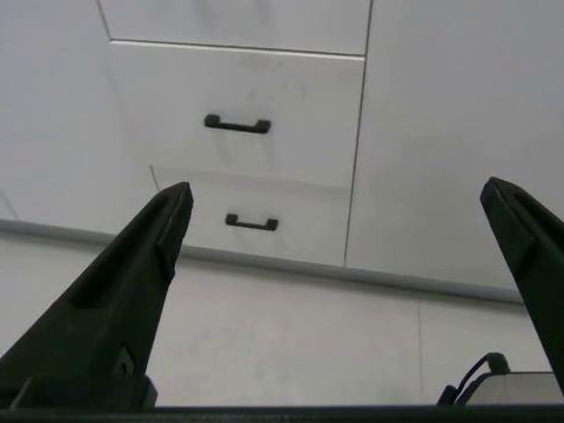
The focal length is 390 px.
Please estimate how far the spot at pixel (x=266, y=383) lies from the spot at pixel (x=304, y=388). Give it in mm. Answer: About 73mm.
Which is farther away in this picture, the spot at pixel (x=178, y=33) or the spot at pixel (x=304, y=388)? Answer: The spot at pixel (x=304, y=388).
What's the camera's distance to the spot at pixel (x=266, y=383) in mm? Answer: About 722mm.
